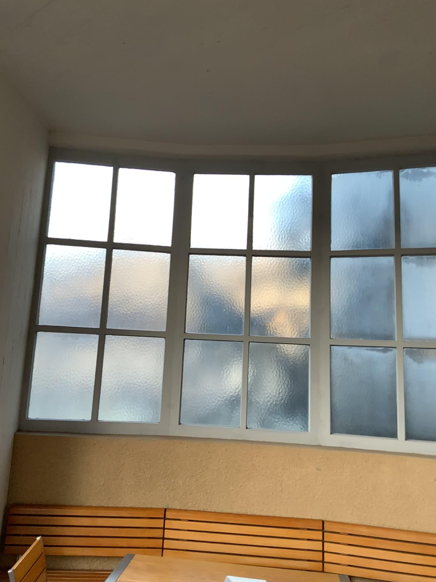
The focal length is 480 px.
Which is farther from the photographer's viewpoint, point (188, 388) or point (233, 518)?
point (188, 388)

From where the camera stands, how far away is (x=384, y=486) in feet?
10.7

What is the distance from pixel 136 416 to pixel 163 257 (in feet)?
4.15

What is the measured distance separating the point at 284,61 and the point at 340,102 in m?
0.58

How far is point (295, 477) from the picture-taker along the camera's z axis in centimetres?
337

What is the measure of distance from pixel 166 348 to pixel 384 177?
2.18 metres

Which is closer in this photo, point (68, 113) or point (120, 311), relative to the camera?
point (68, 113)

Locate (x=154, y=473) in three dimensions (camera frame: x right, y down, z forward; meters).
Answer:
(-0.45, 1.35, 3.45)

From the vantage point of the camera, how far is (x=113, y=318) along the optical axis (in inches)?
149

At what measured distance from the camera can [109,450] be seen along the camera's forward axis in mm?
3459

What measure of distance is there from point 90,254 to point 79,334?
64 cm

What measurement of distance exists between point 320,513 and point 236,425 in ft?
2.73

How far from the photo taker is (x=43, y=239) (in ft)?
12.3

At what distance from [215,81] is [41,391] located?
2.53m

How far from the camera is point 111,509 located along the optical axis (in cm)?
331

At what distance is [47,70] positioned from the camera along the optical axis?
118 inches

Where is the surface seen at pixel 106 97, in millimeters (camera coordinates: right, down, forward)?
(-747, -1264, 3258)

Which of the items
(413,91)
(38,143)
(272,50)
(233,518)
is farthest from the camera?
(38,143)

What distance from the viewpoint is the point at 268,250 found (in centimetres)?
388

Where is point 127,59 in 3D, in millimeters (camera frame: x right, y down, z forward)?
(-533, -1336, 2854)

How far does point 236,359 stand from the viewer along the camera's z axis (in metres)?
3.76

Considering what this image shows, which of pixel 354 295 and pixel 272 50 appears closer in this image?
pixel 272 50

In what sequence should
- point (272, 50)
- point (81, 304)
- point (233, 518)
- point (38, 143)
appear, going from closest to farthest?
point (272, 50) < point (233, 518) < point (38, 143) < point (81, 304)
